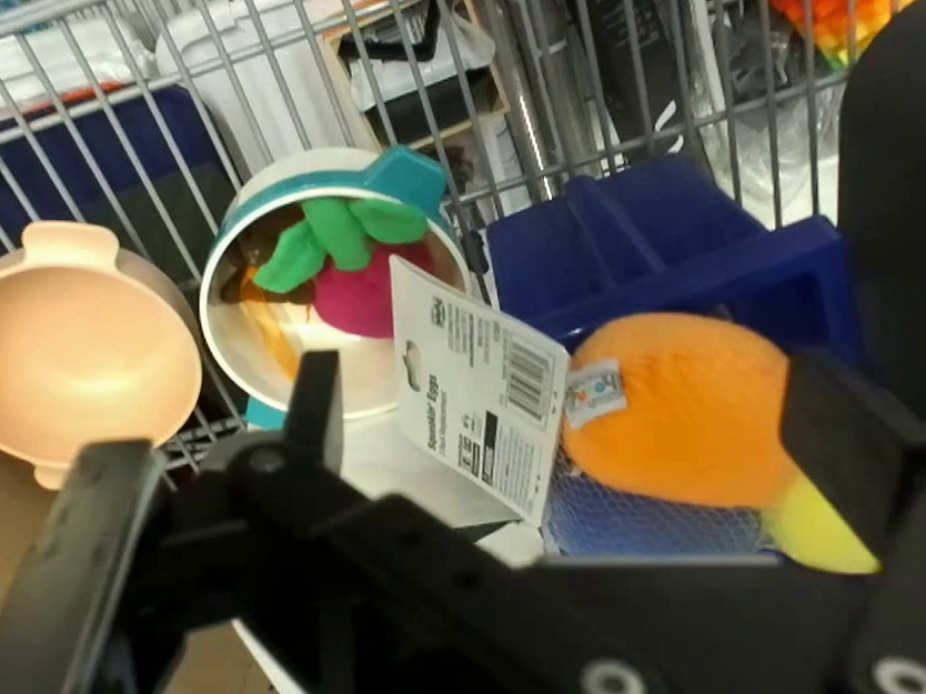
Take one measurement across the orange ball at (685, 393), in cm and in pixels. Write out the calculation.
True size: about 6.1 cm
Edge pixels: (670, 501), (696, 316)
Size in pixels = sqrt((696 - 670)^2 + (501 - 316)^2) = 187 px
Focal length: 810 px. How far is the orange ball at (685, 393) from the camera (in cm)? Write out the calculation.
Depth = focal length * true size / size in pixels = 810 * 6.1 / 187 = 26.4 cm
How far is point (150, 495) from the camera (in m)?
0.105
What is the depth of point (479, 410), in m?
0.308
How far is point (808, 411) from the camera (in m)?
0.151
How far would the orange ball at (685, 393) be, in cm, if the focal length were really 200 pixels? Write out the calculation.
Depth = focal length * true size / size in pixels = 200 * 6.1 / 187 = 6.5 cm
